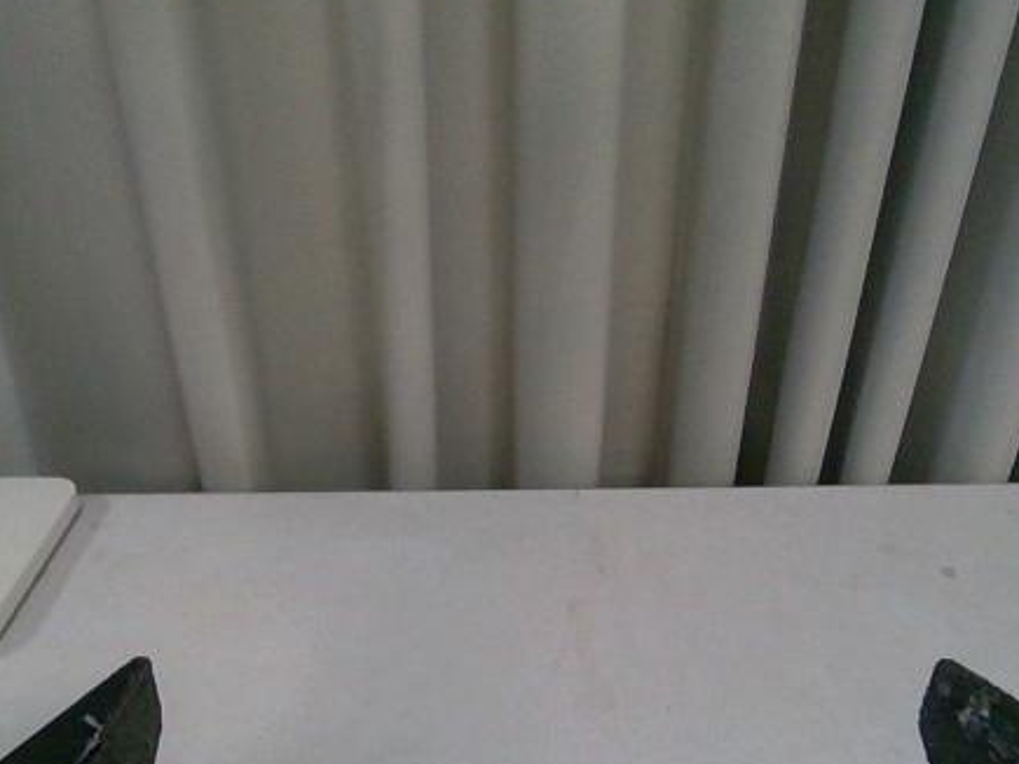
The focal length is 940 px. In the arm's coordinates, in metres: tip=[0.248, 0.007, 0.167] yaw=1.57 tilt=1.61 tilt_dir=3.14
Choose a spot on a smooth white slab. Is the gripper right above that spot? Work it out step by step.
Smooth white slab: at (516, 755)
Spot straight below the gripper: below the image
Error right in the image ≈ 0.015 m
Error up in the image ≈ 0.225 m
Image right, in the arm's axes = (cos(yaw), sin(yaw)) = (cos(1.57), sin(1.57)) = (0.001, 1.000)
Image up, in the arm's axes = (-sin(yaw), cos(yaw)) = (-1.000, 0.001)
Move = error right × image right + error up × image up = 0.015 × (0.001, 1.000) + 0.225 × (-1.000, 0.001) = (-0.225, 0.015) m
Target = tip + move = (0.248, 0.007) + (-0.225, 0.015) = (0.023, 0.022) m
Distance to move = √((-0.225)² + 0.015²) = 0.225 m
Lined up (within 0.02 m)? 0.225 ≥ 0.02, so no
